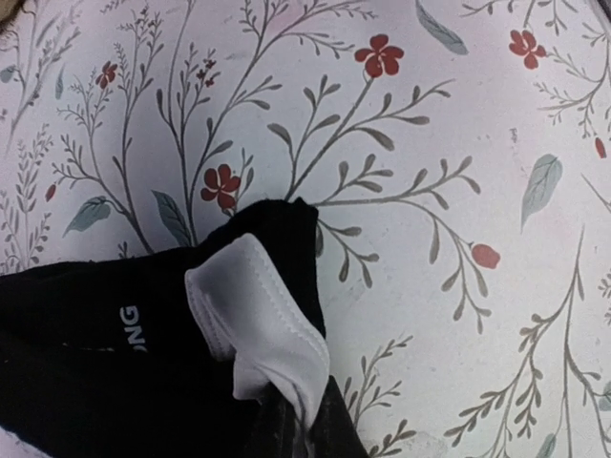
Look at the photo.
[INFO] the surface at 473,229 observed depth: 9.5 centimeters.
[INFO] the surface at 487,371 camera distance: 9.0 centimeters.
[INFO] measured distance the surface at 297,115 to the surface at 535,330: 11.1 centimeters.
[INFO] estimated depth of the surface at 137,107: 11.9 centimeters.
